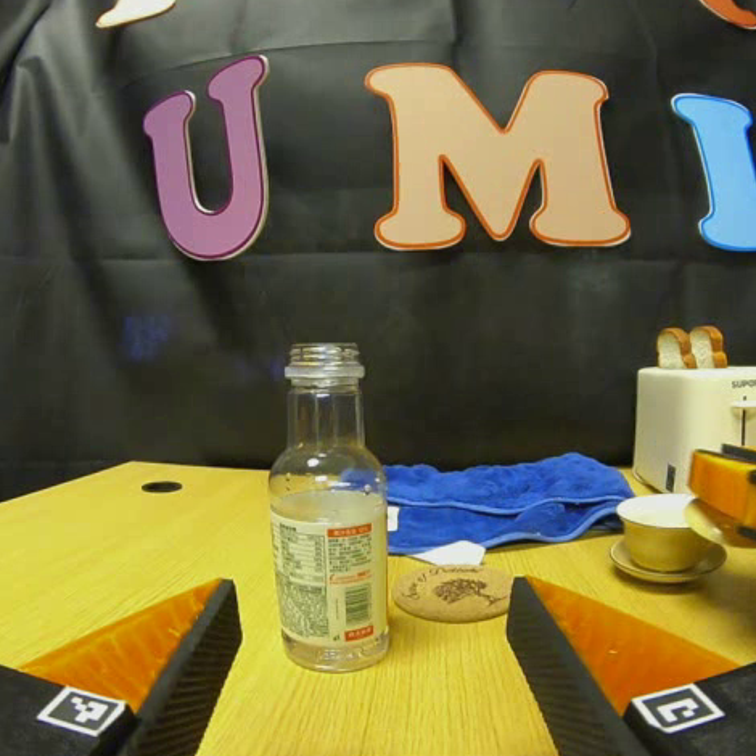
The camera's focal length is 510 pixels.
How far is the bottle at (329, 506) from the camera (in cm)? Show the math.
Physical span ≈ 5.4 cm
Edge pixels: (271, 508), (386, 506)
Span in the image = √((386 - 271)² + (508 - 506)²) = 115 px
Depth = focal length × physical span / span in the image = 510 × 5.4 / 115 = 23.9 cm
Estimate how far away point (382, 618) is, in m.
0.24
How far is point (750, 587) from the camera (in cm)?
26.2
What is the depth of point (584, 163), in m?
0.61
